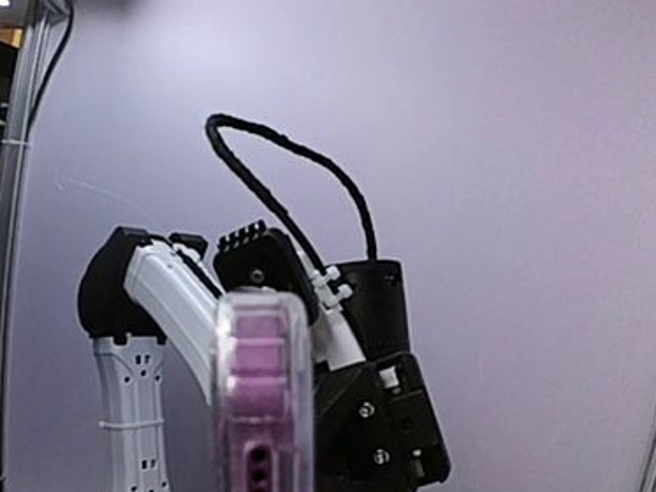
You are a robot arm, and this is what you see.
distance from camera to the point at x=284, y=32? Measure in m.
about 0.74 meters
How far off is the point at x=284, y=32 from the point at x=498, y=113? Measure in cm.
about 31 centimeters
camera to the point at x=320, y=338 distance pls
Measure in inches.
about 11 inches
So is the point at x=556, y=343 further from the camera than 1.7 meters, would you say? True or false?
false
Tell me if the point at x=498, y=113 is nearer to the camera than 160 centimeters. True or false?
true
